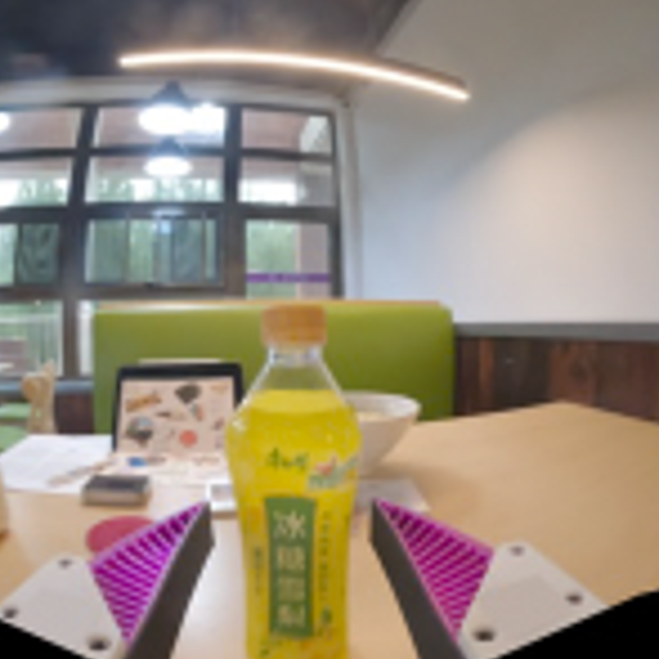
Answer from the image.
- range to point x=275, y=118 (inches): 124
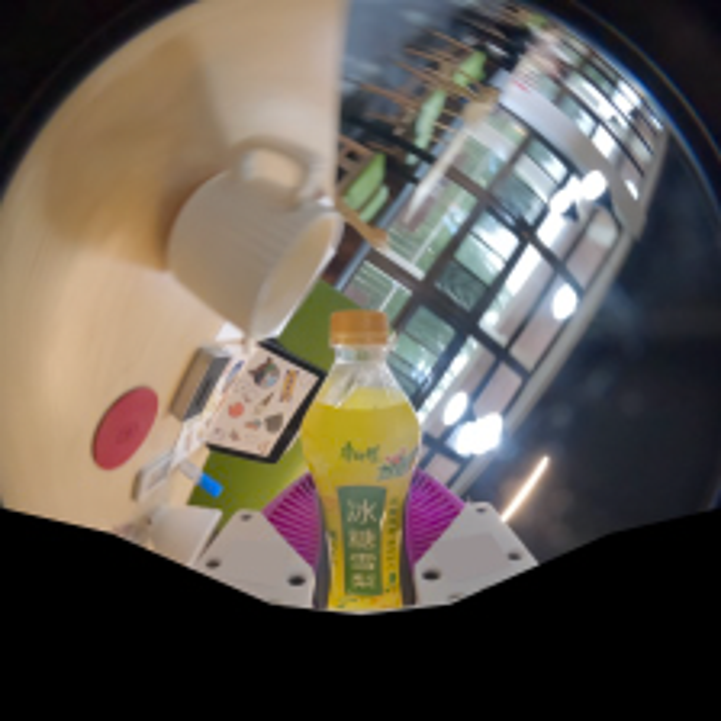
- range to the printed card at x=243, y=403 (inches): 19
